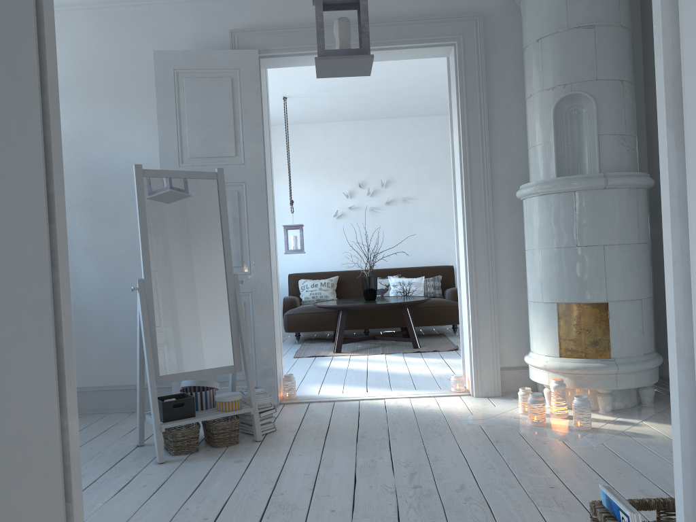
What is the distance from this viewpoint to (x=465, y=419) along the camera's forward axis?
343 cm

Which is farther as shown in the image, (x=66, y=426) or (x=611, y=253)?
(x=611, y=253)

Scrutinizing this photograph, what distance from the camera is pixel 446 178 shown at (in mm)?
7941

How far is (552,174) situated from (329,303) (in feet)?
11.4

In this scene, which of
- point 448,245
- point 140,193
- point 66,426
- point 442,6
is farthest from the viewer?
point 448,245

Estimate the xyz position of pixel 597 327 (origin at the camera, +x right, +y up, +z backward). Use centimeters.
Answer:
(139, -31, -336)

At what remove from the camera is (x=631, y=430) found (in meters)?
3.05

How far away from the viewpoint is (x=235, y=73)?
3.92m

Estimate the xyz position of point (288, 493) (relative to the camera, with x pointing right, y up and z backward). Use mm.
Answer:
(-243, -901, -2458)

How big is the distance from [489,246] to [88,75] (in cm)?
291

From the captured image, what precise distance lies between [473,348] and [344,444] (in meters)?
1.28

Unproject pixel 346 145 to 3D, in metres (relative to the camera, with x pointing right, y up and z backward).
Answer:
(-0.02, 1.68, -7.98)

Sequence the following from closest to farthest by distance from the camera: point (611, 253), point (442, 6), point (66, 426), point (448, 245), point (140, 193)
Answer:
1. point (66, 426)
2. point (140, 193)
3. point (611, 253)
4. point (442, 6)
5. point (448, 245)

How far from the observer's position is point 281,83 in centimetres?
622

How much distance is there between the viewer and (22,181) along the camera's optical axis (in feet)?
3.76

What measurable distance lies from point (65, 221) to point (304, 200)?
676 cm

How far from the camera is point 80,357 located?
409cm

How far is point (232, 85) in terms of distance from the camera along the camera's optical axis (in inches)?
154

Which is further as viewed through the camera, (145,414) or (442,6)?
(442,6)

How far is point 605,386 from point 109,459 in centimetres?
266

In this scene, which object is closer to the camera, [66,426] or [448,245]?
[66,426]

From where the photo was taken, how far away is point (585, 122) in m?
3.48

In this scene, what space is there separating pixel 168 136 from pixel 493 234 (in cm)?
220
